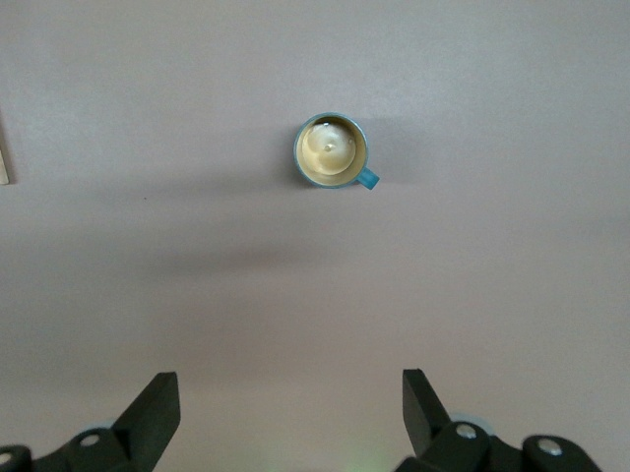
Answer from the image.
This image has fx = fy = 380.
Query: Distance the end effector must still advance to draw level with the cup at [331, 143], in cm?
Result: 36.3 centimetres
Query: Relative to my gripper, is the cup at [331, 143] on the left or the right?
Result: right
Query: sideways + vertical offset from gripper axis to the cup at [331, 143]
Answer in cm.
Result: right by 3.3 centimetres, up by 14.5 centimetres
